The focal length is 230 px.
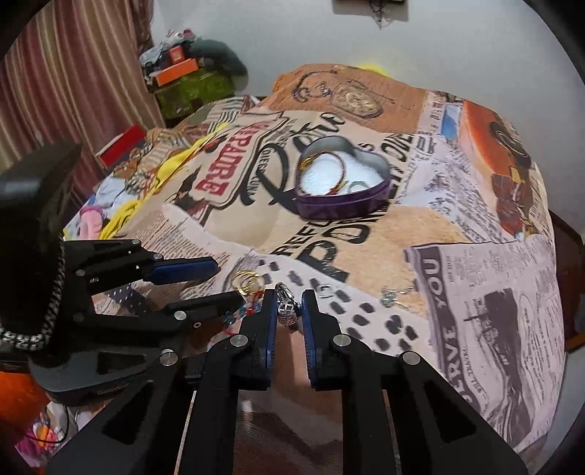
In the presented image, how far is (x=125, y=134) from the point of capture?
0.853 m

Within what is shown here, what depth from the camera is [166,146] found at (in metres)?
0.742

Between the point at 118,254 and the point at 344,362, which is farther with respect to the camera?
the point at 118,254

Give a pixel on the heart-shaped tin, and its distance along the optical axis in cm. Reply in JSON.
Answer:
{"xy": [343, 206], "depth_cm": 20.5}

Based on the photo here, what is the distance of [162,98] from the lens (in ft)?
4.011

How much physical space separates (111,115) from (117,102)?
11.0 centimetres

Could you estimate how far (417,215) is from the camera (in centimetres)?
17.9

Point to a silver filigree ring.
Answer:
(286,306)

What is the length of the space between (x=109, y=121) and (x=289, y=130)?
5.580ft

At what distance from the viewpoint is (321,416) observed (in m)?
0.093

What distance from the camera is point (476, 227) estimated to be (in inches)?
6.85

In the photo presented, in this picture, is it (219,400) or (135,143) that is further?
(135,143)

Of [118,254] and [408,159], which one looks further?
[408,159]

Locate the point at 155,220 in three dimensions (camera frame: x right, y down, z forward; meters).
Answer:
(-0.154, -0.026, 0.239)

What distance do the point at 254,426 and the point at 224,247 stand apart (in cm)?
15.6

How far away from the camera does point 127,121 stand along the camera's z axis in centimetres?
122.4

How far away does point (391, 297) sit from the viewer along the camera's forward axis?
0.454ft

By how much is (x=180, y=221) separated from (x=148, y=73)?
173.0 cm

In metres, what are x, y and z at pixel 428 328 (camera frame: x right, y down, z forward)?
(0.096, 0.058, 0.120)
